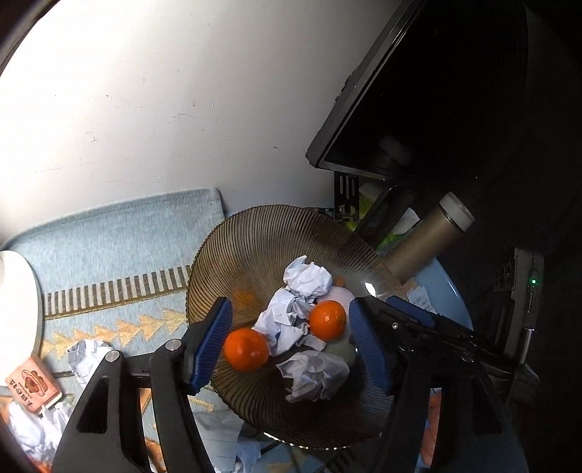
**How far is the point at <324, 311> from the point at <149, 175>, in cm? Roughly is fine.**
23 cm

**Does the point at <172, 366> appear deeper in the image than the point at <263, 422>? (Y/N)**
N

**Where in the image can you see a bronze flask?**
<426, 237>

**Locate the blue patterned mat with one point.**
<109, 255>

